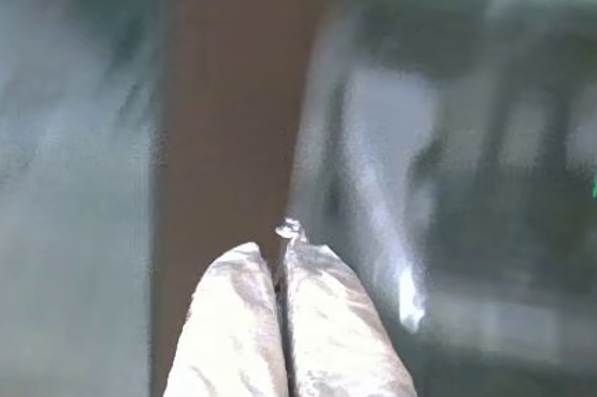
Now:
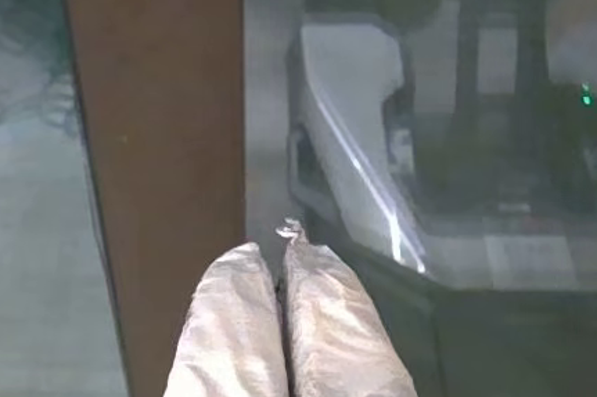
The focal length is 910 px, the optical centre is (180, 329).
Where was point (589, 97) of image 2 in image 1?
out of view
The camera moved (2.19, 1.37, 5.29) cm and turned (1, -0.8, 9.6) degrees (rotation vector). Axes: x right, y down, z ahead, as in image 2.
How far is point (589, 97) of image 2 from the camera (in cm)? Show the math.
Same point in image 1: out of view, so can't triangulate
Estimated depth ≈ 53.8 cm
